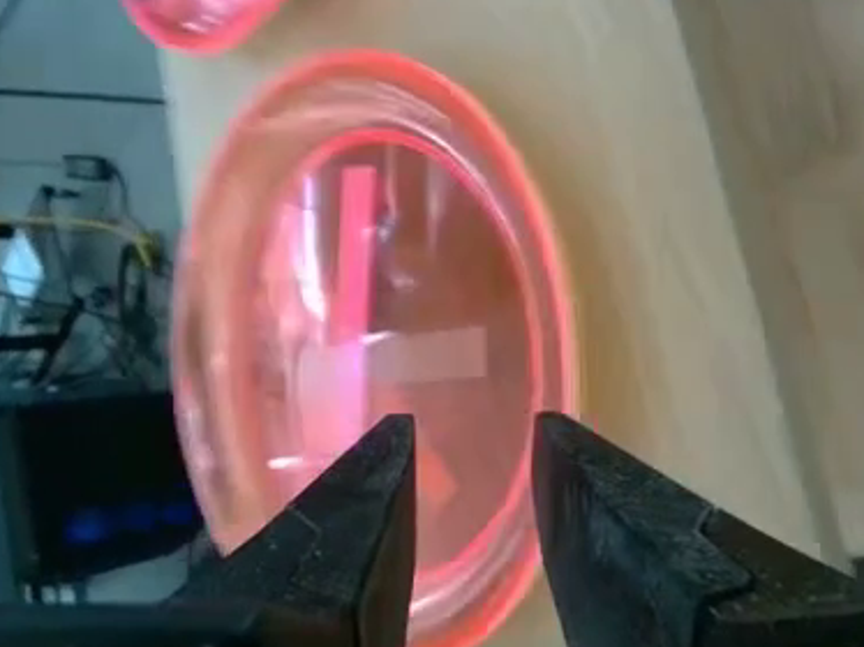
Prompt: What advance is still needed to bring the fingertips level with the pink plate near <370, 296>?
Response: About 0.095 meters, forward only.

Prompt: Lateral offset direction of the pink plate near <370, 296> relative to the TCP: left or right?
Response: Easy: left.

